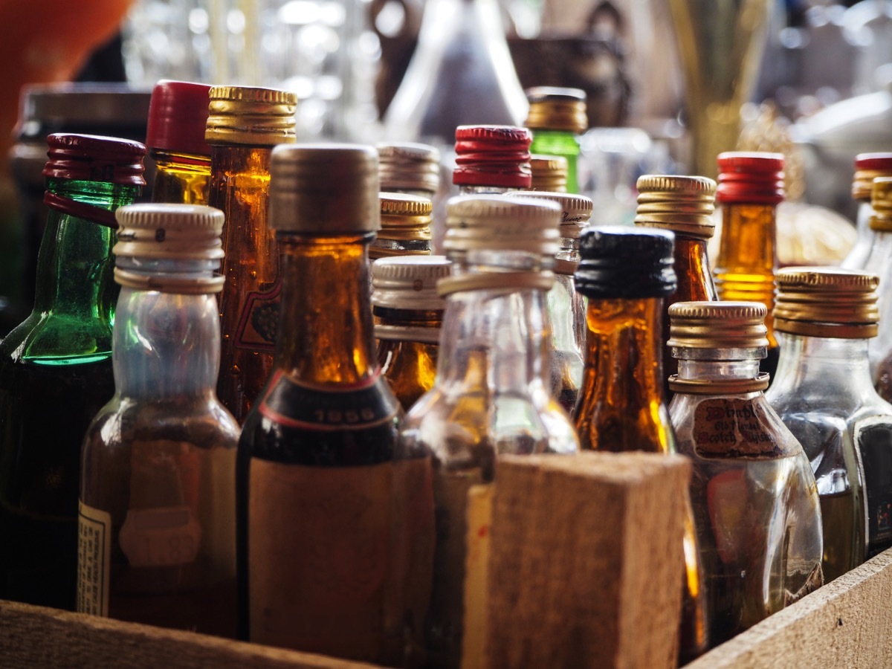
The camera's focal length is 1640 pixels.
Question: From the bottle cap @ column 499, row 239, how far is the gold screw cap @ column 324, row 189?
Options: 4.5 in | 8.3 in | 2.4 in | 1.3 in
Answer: 1.3 in

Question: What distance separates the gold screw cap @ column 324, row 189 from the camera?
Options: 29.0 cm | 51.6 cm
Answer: 29.0 cm

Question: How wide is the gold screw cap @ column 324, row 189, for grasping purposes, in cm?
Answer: 1.9 cm

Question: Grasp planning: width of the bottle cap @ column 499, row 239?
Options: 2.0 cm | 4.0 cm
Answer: 2.0 cm

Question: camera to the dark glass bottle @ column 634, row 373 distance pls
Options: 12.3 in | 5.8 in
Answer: 12.3 in

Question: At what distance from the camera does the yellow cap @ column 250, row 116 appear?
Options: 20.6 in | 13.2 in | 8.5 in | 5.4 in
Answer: 13.2 in

